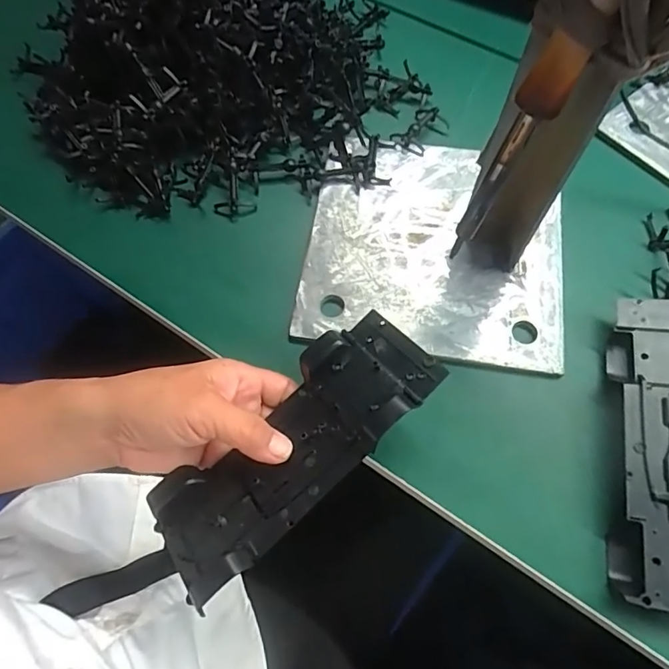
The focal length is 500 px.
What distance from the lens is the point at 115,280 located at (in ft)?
1.29

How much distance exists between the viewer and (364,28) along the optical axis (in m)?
0.51

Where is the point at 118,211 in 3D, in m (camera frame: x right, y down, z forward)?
(-0.183, -0.104, 0.427)

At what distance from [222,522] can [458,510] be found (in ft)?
0.50

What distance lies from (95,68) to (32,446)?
33.1 centimetres

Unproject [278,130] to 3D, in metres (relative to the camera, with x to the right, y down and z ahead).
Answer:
(-0.048, -0.175, 0.433)

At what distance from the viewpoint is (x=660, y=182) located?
1.379 ft

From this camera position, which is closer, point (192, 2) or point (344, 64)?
point (192, 2)

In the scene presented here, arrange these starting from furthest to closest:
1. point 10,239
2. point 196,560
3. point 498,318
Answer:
point 10,239 → point 498,318 → point 196,560

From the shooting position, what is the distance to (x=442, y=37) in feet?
1.67

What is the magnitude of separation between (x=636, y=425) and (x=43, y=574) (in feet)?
1.44

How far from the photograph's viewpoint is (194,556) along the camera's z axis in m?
0.29

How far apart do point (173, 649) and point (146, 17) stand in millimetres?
510

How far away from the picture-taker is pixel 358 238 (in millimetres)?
401

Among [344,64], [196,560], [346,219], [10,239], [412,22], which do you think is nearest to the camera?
[196,560]

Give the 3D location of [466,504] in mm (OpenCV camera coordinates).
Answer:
(88, 113, 334)

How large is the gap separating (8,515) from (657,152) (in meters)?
0.67

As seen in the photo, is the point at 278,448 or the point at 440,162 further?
the point at 440,162

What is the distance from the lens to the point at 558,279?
1.266 ft

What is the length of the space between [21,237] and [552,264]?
953 millimetres

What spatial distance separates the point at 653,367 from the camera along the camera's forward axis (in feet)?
1.09

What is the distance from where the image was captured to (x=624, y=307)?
357 millimetres
